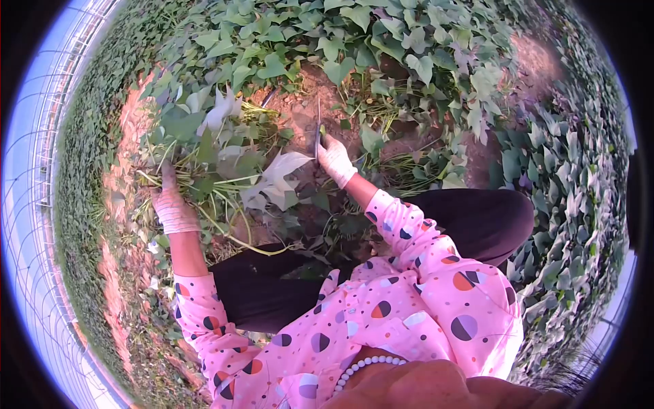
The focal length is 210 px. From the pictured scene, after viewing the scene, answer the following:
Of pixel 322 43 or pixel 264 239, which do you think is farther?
pixel 264 239

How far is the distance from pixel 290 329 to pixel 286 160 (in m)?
0.28

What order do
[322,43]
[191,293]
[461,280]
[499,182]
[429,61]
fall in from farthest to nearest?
[499,182] > [322,43] > [429,61] > [191,293] > [461,280]

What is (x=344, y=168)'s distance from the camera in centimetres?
43.8

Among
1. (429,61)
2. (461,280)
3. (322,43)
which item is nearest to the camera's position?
(461,280)

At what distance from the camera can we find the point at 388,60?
67.5 centimetres

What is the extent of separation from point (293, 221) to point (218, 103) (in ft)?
1.20

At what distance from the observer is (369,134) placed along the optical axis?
51.5cm

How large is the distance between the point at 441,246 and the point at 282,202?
29.4 centimetres

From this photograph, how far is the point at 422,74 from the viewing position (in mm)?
437

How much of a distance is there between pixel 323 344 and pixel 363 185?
12.20 inches

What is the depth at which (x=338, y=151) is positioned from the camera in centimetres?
45.0

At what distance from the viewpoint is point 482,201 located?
0.37 meters

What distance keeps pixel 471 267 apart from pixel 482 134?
1.918 feet

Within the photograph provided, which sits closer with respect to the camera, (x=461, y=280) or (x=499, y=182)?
(x=461, y=280)

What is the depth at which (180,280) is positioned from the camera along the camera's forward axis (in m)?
0.27

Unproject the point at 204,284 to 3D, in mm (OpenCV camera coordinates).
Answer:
(-204, 140, 300)

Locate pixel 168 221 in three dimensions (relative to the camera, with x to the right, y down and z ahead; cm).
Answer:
(-23.0, 2.8, 24.9)

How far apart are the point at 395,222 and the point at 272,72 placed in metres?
0.48

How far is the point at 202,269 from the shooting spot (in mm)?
304

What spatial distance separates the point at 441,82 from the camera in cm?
55.5

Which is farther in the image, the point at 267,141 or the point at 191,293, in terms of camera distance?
the point at 267,141

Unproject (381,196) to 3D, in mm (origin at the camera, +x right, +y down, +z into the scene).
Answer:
(120, -12, 423)
